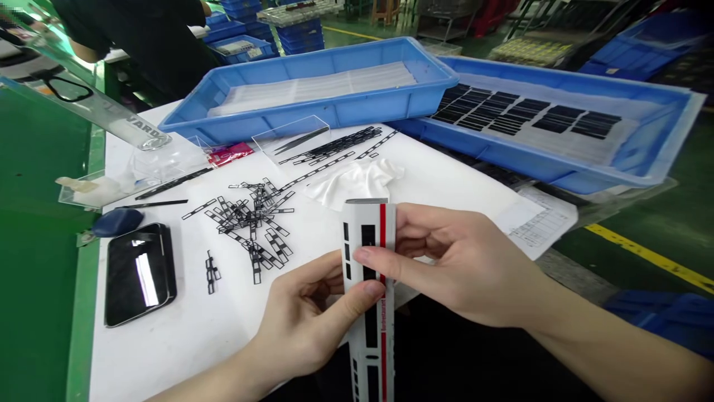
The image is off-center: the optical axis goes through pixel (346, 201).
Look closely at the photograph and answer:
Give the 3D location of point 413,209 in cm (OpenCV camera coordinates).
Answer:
(4.5, 0.7, 11.9)

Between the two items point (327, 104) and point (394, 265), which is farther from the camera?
point (327, 104)

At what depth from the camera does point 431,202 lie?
254 mm

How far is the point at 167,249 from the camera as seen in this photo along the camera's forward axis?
0.280m

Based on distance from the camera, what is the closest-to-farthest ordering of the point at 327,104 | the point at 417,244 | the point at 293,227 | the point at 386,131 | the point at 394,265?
the point at 394,265 → the point at 417,244 → the point at 293,227 → the point at 327,104 → the point at 386,131

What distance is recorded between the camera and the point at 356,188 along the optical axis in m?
0.277

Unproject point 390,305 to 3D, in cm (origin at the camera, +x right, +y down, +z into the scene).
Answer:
(3.6, 11.2, 14.4)

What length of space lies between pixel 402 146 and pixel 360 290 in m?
0.310

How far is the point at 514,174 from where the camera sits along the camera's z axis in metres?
0.382

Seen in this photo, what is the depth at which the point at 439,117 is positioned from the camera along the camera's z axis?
47.4cm

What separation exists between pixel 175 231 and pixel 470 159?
2.046 ft

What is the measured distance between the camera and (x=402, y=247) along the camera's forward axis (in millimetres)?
143

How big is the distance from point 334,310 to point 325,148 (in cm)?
31.1

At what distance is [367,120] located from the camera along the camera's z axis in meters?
0.353

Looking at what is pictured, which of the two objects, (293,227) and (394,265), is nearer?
(394,265)

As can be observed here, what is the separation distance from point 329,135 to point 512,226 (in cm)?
35.5

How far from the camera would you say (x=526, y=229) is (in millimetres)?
324

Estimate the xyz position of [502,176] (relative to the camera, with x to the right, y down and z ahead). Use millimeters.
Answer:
(337, -75, 383)

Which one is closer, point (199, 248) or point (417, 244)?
point (417, 244)

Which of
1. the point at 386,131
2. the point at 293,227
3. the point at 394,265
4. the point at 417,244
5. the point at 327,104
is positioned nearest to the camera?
the point at 394,265

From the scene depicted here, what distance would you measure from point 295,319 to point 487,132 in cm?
58.4

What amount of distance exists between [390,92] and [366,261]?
1.134ft

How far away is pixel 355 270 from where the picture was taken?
13.6 centimetres
